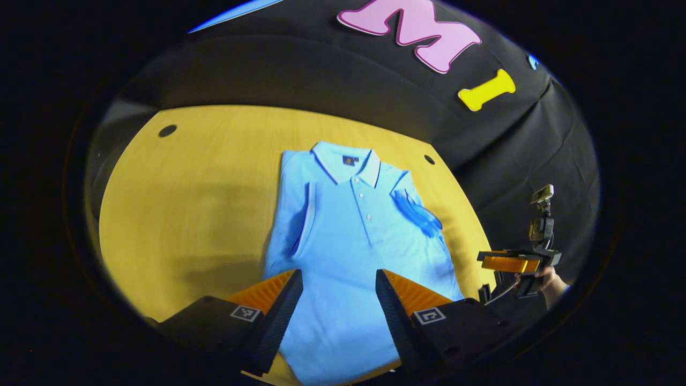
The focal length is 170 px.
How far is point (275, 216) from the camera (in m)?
0.242
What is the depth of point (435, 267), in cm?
30.2
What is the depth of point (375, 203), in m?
0.346
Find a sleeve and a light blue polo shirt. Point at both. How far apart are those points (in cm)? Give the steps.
Sleeve: at (291, 205), depth ≈ 26.2 cm
Light blue polo shirt: at (356, 227), depth ≈ 29.2 cm
Offset in the image plane ≈ 11.2 cm
Depth offset = 29.2 - 26.2 = 3.0 cm
Distance = √(offset in the image plane² + depth offset²) = √(11.2² + 3.0²) = 11.6 cm
